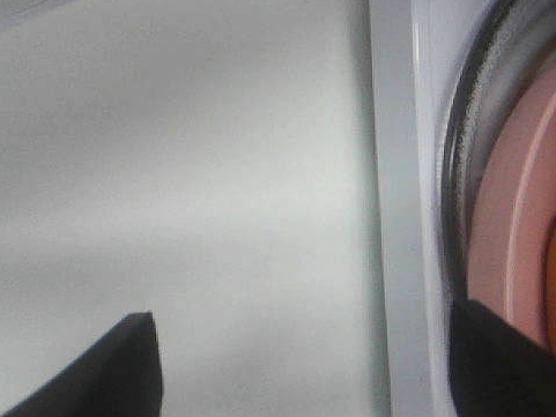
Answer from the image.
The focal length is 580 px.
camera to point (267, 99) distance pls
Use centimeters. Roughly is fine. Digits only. 24
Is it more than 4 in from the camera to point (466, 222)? Yes.
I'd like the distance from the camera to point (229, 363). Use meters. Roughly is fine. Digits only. 0.24
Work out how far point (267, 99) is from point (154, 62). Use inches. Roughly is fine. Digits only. 2
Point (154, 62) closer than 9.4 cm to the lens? No.
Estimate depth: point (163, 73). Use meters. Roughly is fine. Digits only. 0.22
